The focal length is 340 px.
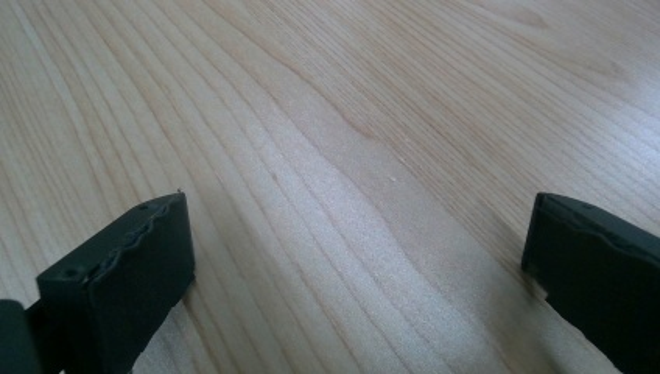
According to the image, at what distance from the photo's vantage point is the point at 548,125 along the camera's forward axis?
0.12 meters

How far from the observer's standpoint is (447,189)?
10.5 centimetres

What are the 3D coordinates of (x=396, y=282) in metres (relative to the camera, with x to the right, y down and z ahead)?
(0.018, 0.026, 0.092)

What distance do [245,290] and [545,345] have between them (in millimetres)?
78

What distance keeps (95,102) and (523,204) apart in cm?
14.9

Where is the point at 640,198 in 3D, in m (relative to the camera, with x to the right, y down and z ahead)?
(0.096, 0.004, 0.103)

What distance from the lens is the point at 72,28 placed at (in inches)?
5.45

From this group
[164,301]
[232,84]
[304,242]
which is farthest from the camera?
[232,84]

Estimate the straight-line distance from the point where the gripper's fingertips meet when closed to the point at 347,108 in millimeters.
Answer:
35

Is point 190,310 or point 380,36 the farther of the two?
point 380,36

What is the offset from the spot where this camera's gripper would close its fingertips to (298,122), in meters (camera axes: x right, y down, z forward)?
(-0.019, -0.029, 0.004)

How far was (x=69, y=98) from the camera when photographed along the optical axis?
0.12 meters

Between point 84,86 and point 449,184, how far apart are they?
0.13 m

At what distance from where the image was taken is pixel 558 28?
0.14 m

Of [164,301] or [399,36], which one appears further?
[399,36]

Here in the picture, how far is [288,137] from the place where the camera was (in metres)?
0.11

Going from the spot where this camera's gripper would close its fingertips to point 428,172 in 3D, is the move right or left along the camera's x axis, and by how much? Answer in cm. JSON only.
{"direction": "right", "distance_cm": 2.3}

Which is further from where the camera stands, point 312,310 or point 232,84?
point 232,84

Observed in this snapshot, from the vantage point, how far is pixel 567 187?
0.10 m

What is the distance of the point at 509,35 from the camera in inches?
5.37

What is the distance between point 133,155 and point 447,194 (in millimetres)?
102

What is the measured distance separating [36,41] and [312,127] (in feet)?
0.39

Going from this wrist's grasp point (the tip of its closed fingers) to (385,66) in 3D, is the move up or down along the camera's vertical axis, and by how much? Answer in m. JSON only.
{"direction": "up", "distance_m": 0.052}

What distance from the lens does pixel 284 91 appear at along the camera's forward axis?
0.403 feet

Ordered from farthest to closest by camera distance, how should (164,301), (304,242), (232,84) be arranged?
1. (232,84)
2. (304,242)
3. (164,301)

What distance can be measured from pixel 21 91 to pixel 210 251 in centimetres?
10.0

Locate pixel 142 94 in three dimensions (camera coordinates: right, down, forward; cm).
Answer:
(-6.8, -3.4, 12.2)
